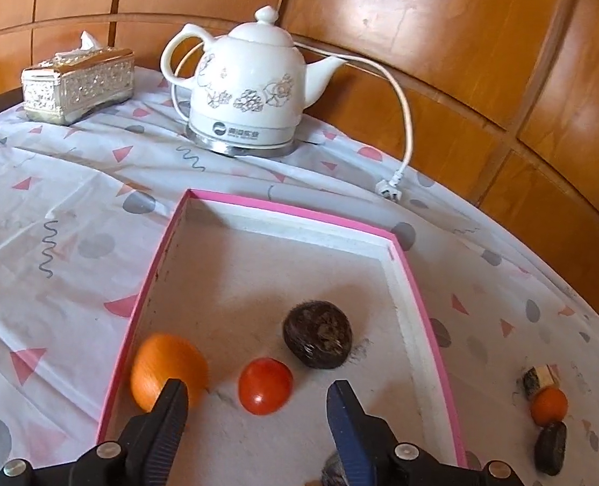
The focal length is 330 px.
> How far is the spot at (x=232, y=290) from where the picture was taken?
0.218 m
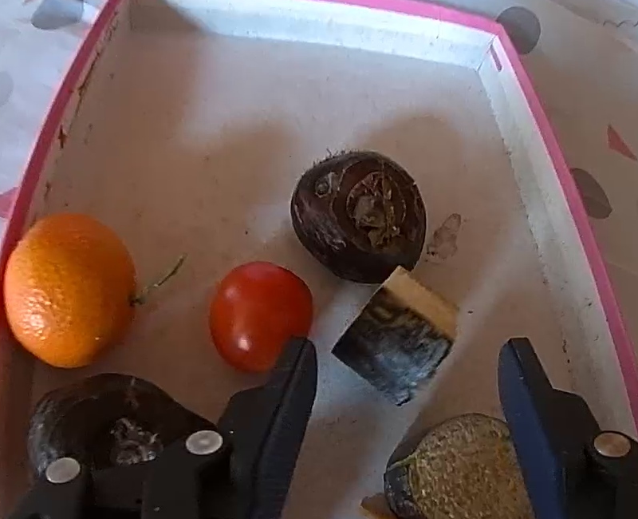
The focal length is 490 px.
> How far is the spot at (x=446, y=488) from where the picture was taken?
0.107 m
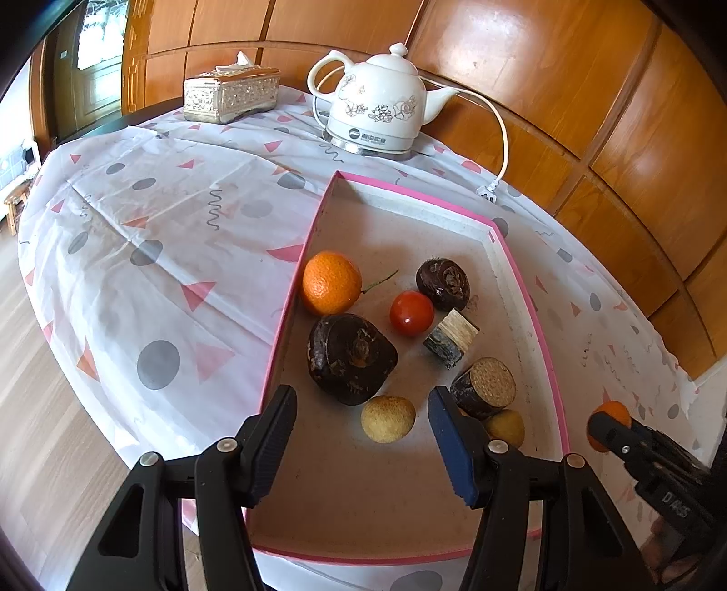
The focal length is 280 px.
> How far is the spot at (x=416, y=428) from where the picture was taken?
0.147 m
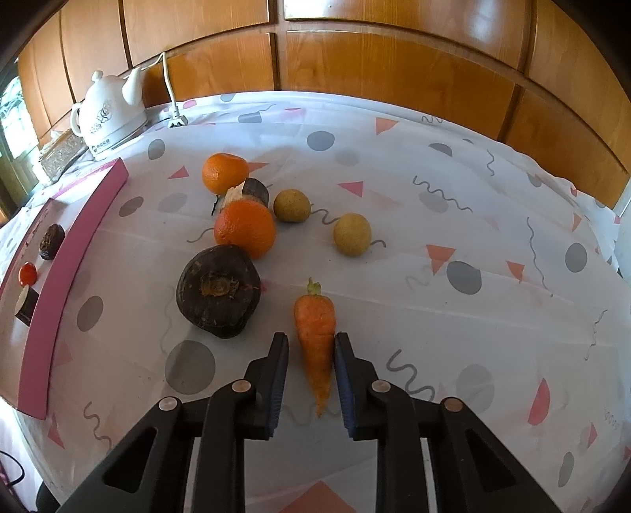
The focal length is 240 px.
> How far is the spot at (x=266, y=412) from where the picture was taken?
0.063 m
